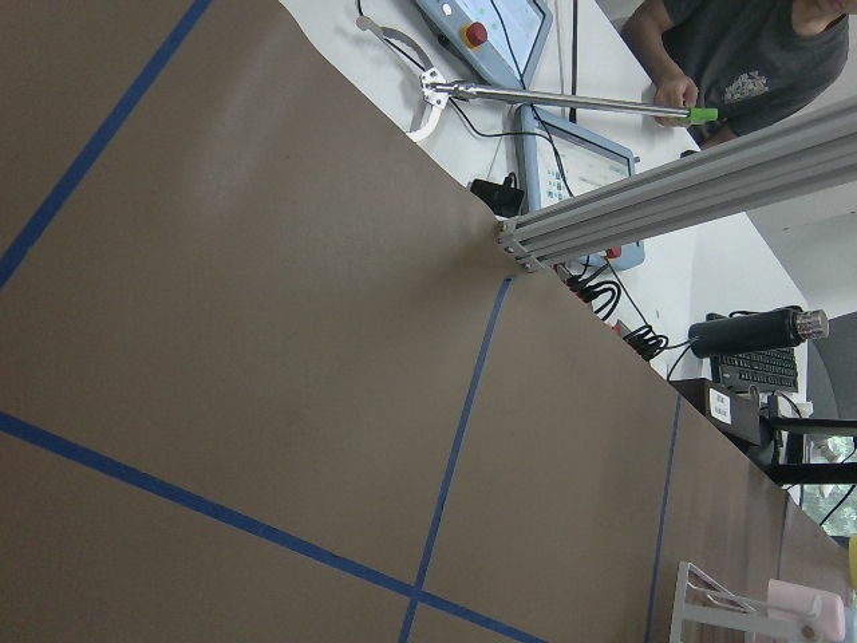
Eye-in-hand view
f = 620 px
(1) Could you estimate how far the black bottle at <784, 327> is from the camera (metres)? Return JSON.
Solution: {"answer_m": 1.085}
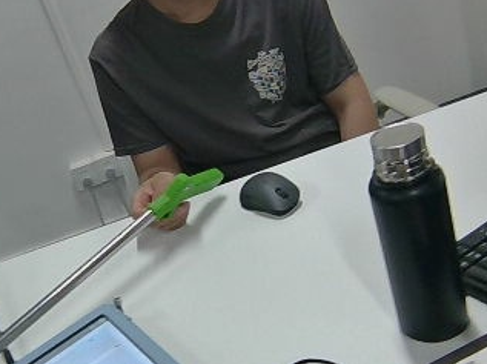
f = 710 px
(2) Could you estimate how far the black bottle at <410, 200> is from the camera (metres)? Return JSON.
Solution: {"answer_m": 0.631}
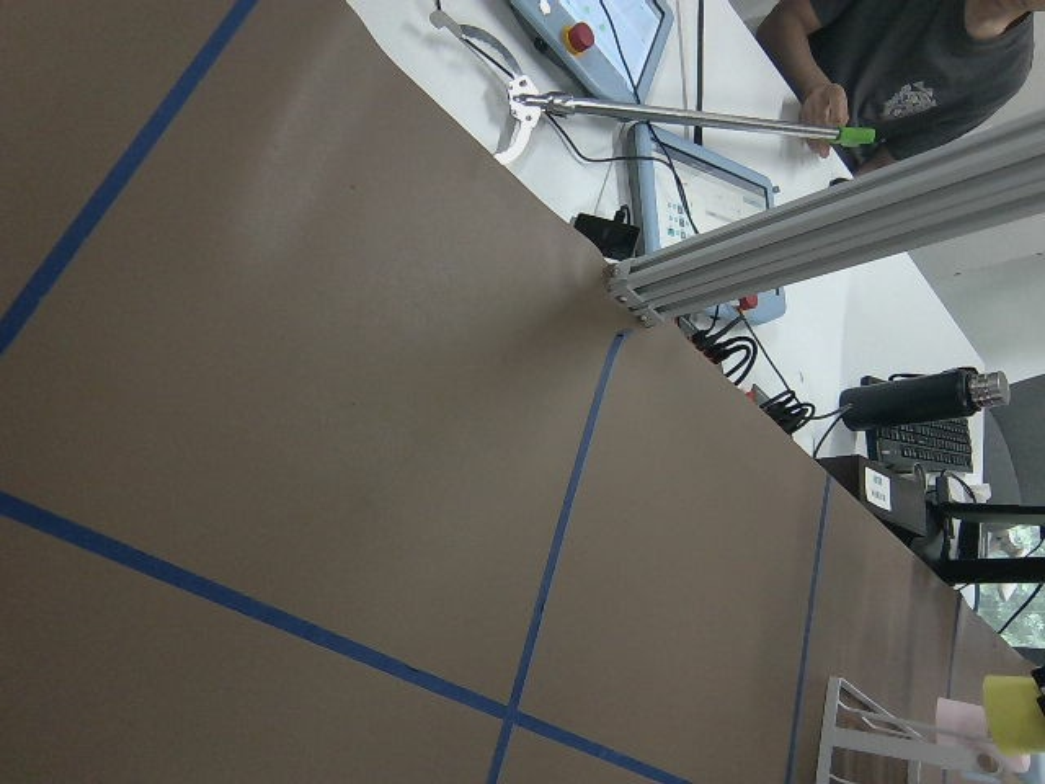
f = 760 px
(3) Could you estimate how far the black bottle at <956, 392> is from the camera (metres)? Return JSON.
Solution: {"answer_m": 1.086}
